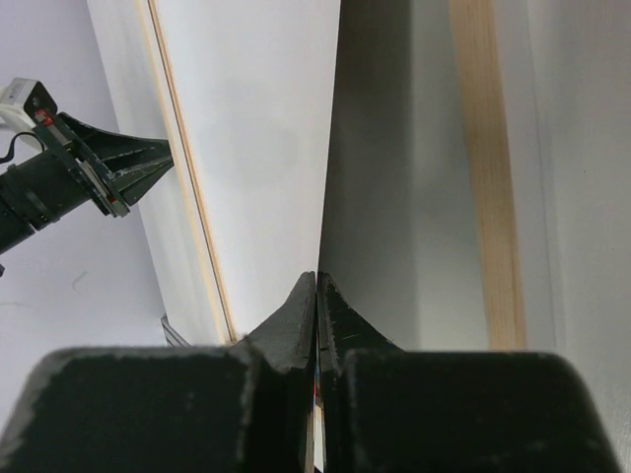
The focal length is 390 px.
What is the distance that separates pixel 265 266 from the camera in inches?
13.15

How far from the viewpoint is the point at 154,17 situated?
15.07 inches

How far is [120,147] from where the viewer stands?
0.386 m

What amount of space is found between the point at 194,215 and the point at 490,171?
1.104ft

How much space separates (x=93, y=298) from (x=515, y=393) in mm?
761

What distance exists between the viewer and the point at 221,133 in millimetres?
334

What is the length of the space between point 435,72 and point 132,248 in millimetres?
661

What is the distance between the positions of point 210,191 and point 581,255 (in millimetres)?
322

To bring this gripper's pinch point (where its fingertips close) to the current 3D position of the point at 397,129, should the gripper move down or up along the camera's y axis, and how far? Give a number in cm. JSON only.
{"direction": "up", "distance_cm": 6.7}

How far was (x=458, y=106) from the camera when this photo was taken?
161 mm

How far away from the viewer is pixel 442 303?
0.193 m

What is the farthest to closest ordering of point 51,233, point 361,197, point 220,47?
point 51,233 → point 220,47 → point 361,197

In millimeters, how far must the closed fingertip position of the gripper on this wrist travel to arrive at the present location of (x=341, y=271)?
103

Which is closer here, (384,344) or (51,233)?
(384,344)

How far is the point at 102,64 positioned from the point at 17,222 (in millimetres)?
408

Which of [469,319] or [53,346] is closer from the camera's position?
[469,319]

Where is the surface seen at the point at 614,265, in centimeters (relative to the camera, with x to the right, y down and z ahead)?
(10.1, 1.1, 13.1)

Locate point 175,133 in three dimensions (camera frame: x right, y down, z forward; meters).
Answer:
(-0.145, -0.101, 0.394)

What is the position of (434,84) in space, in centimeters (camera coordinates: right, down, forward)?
(5.0, -6.4, 16.7)

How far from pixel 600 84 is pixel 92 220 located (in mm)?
708

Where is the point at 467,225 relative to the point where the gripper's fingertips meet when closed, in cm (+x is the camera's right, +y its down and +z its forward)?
(6.7, -2.0, 2.2)

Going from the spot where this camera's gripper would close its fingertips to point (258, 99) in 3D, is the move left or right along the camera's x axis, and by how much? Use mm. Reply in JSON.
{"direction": "left", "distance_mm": 41}

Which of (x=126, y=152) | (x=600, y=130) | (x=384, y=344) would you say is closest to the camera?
(x=384, y=344)

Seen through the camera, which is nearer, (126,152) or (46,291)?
(126,152)

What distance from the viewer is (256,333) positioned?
0.089 metres

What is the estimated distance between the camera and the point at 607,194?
12.8cm

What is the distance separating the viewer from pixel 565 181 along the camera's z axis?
137 millimetres
